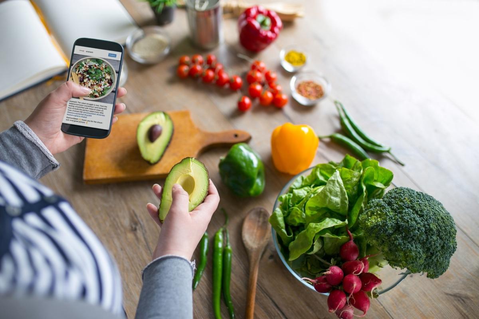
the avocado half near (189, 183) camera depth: 72 cm
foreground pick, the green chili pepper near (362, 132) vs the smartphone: the smartphone
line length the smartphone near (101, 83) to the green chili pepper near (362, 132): 45 cm
